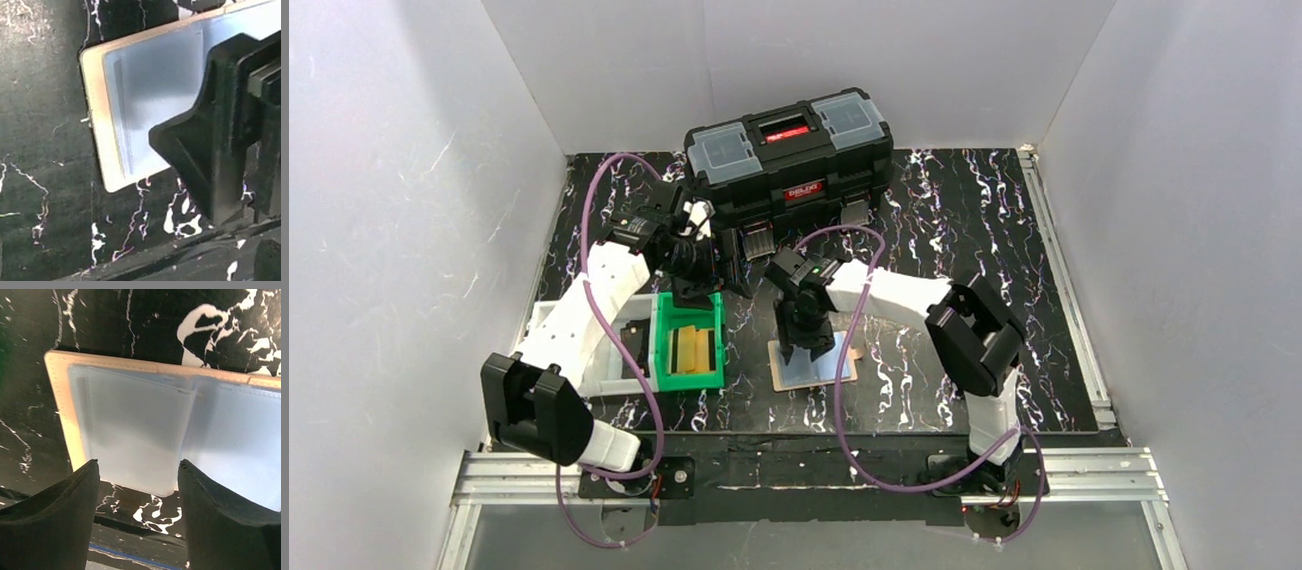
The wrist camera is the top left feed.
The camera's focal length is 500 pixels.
1. need distance the point at column 11, row 17 to the point at column 254, row 90
[A] 4 cm [B] 2 cm [C] 7 cm [D] 14 cm
[D]
2. Which is the more distant of the point at column 11, row 17 and the point at column 254, row 90?
[A] the point at column 254, row 90 [B] the point at column 11, row 17
[B]
3. Is the point at column 115, row 92 at less than 13 cm from the camera?
[A] Yes [B] No
[B]
4. How far away from the viewer does the point at column 226, row 125 sit?
[A] 42 cm [B] 22 cm
[B]
5. Check the photo: how much farther is the point at column 122, row 235 than the point at column 116, row 53?
[A] 8 cm [B] 14 cm [C] 25 cm [D] 45 cm
[A]
